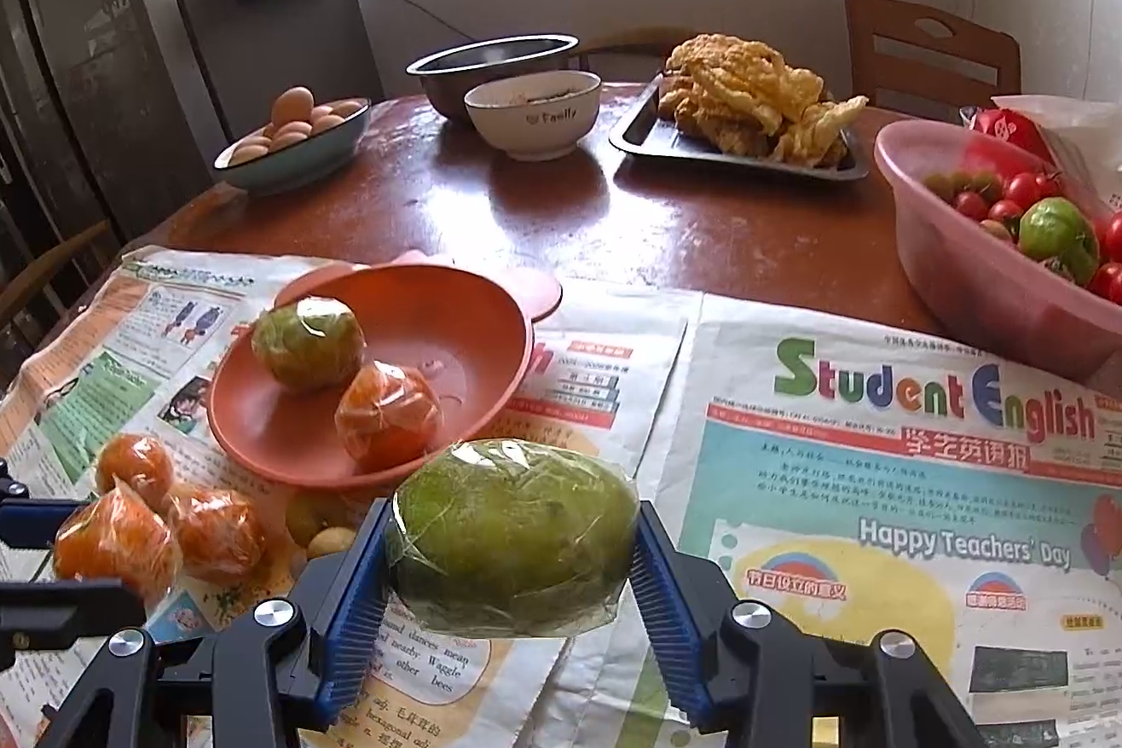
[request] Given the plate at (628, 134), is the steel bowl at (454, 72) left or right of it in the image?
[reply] left
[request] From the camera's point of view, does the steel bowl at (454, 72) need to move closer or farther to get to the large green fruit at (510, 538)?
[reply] closer
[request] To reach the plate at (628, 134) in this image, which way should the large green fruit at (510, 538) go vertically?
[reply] up
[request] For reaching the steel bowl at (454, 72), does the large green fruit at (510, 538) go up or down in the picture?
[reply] up
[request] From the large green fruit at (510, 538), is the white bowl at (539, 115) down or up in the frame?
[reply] up
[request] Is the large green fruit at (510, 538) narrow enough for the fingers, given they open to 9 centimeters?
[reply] yes
